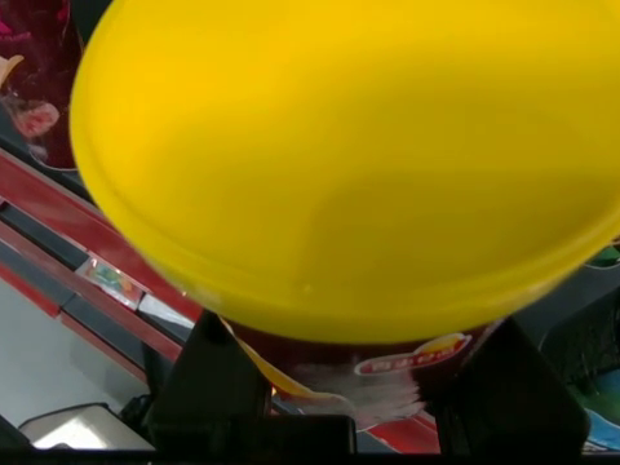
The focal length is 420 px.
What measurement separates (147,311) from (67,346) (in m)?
0.574

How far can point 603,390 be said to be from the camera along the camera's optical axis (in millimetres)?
177

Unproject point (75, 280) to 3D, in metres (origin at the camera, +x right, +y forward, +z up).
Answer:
(-0.404, 0.719, -0.083)

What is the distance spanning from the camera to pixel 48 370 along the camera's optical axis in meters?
1.065

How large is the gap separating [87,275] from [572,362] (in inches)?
28.01

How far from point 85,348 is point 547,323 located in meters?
1.124

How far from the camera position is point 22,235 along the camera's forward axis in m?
0.742

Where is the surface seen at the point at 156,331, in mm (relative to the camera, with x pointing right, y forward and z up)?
(-246, 673, -159)

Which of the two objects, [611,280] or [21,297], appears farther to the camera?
[21,297]

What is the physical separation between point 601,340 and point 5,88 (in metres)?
0.326

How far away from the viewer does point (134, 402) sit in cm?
101.9

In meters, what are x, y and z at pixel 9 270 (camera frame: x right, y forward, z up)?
(-0.812, 1.127, -0.103)

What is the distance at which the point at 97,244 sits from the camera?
0.311m

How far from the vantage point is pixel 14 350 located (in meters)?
1.087

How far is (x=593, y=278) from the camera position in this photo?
0.290 meters

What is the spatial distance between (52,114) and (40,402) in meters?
1.054

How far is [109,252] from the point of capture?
310 millimetres

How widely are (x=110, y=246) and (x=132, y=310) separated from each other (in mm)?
424

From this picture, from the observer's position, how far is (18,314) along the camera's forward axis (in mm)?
1130
